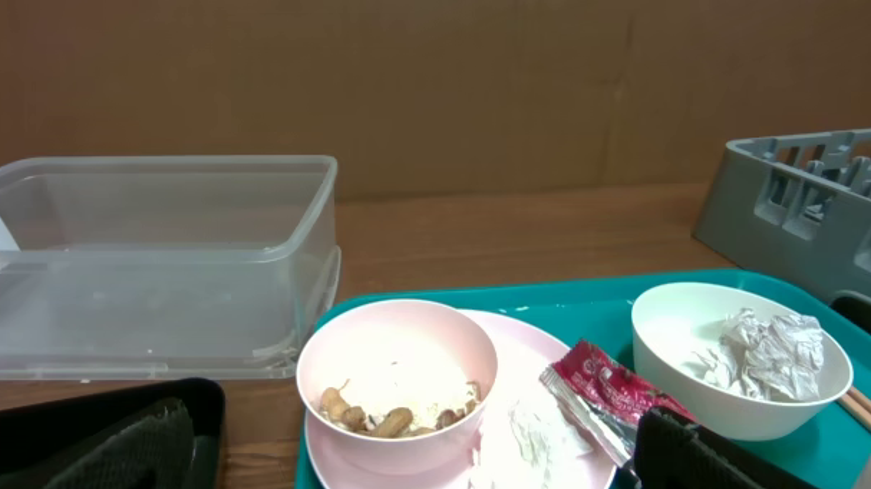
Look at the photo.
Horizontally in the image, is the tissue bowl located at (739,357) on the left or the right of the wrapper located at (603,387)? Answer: right
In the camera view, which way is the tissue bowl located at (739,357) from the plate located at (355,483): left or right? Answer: right
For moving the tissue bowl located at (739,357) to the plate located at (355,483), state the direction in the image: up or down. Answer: down
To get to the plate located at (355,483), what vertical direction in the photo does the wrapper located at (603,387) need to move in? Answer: down
